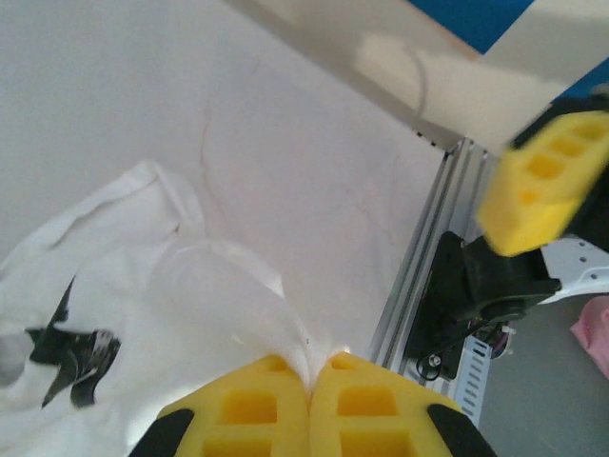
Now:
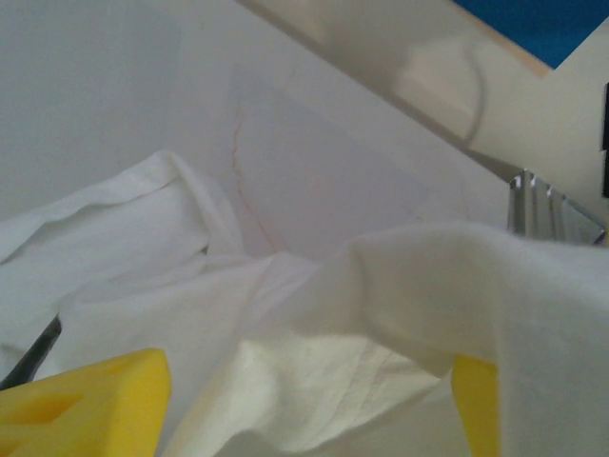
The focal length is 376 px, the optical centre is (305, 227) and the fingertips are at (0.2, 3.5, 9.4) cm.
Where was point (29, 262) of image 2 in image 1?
[69, 243]
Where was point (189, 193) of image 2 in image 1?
[165, 190]
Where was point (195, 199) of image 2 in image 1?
[168, 194]
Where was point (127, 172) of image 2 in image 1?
[124, 174]
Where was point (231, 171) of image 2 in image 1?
[199, 165]
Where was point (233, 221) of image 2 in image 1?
[196, 207]
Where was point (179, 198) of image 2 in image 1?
[159, 192]
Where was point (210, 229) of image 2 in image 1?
[180, 215]
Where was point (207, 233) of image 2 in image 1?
[178, 217]
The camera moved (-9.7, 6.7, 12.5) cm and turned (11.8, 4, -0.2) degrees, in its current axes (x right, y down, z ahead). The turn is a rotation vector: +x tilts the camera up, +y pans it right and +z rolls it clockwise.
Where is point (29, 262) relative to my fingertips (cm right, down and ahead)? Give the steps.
Same point in image 1: (69, 243)
Lens distortion: small
With the camera's turn undone = (69, 243) rotated by (-11.8, -4, 0.2) degrees = (22, 324)
Shift in y = 324 − 262 = 62 px
Pixels from centre = 324 − 227 = 97 px
Depth = (focal length × move down − pixels from centre × move ahead) / shift = (376 × 6.7 − 97 × 12.5) / 62 = (2519.2 − 1212.5) / 62 = 1306.7 / 62 = 21.1 cm
Right of the camera ≈ -15.7 cm
Down from the camera ≈ 2.0 cm
From the fingertips = (right, down, depth) − fingertips = (-15.7, 2.0, 21.1) − (0.2, 3.5, 9.4) = (-15.9, -1.5, 11.7) cm
Between the fingers? no
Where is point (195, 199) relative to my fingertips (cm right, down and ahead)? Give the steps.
Same point in image 1: (168, 194)
Lens distortion: small
With the camera's turn undone = (168, 194) rotated by (-11.8, -4, 0.2) degrees = (137, 271)
Shift in y = 271 − 199 = 72 px
Pixels from centre = 271 − 227 = 44 px
Depth = (focal length × move down − pixels from centre × move ahead) / shift = (376 × 6.7 − 44 × 12.5) / 72 = (2519.2 − 550) / 72 = 1969.2 / 72 = 27.4 cm
Right of the camera = (x − centre x) × depth / focal length = (195 − 305) × 27.4 / 376 = -8.0 cm
Down from the camera = (y − centre y) × depth / focal length = (199 − 227) × 27.4 / 376 = -2.0 cm
From the fingertips = (right, down, depth) − fingertips = (-8.0, -2.0, 27.4) − (0.2, 3.5, 9.4) = (-8.2, -5.5, 18.0) cm
Between the fingers? no
